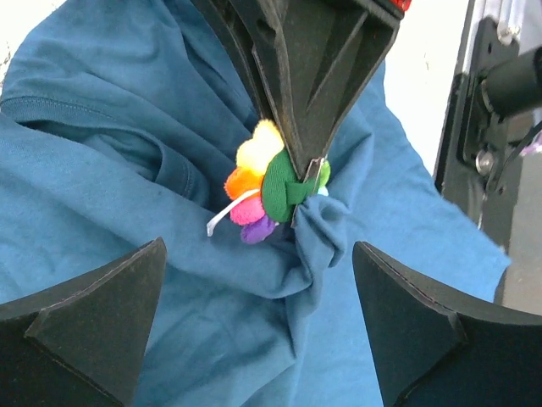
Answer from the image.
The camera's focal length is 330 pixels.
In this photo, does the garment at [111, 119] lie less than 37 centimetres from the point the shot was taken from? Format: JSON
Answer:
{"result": true}
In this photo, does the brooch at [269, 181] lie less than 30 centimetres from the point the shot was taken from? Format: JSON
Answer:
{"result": true}
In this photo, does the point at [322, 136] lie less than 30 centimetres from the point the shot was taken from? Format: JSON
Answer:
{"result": true}
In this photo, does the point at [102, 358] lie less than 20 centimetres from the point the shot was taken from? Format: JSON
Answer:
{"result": true}
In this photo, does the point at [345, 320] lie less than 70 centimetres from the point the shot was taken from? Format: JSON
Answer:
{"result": true}
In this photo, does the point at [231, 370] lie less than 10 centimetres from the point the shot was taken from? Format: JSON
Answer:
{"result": false}
